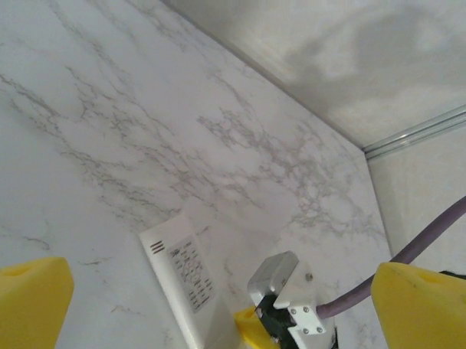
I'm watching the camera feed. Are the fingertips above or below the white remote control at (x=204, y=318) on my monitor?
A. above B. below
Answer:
A
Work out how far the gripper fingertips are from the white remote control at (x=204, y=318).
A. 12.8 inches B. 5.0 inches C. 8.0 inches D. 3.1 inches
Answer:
C
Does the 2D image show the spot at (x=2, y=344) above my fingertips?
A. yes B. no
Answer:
B
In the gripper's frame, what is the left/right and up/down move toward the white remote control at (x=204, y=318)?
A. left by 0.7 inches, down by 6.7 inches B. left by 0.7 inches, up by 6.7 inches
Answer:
A
